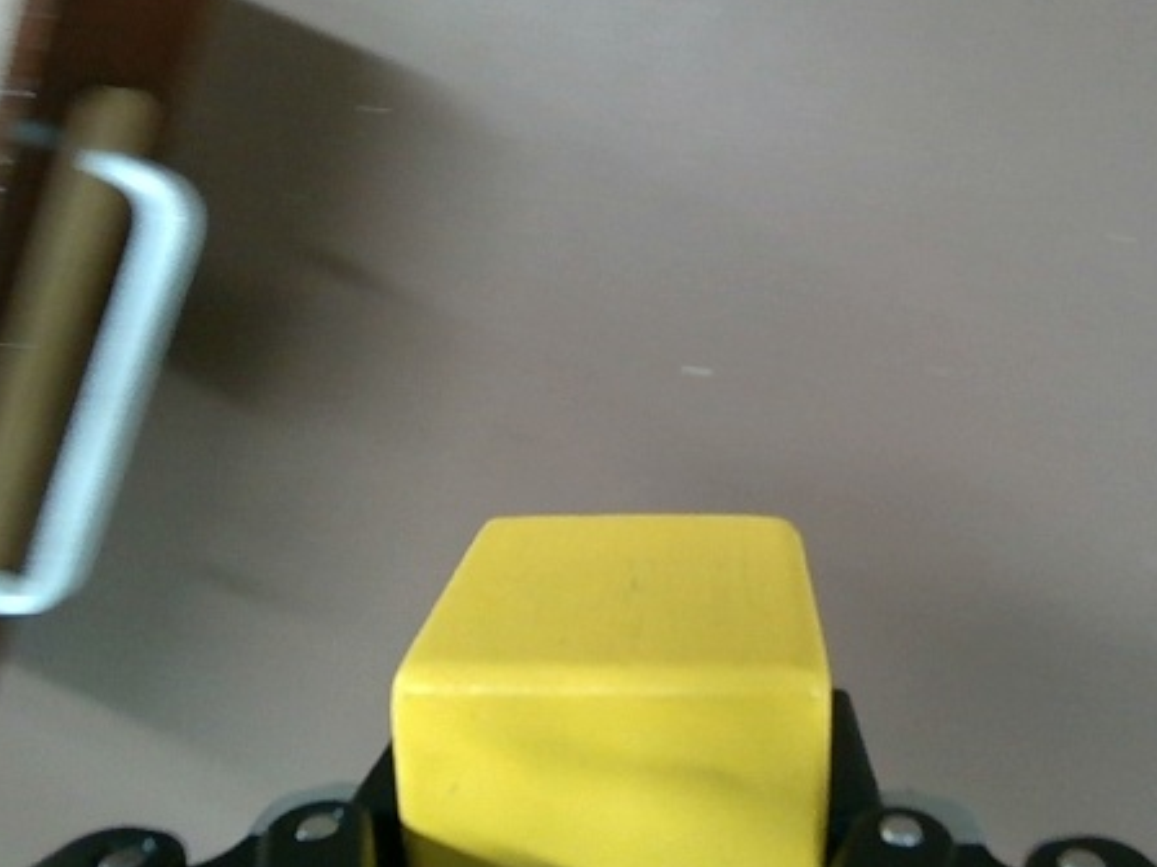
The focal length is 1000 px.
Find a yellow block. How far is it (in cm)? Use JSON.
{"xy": [613, 685], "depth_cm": 10.8}
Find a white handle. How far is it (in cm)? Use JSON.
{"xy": [166, 210], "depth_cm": 33.2}
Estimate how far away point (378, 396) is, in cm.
46.5
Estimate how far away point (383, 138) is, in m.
0.447
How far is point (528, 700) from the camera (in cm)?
10.9
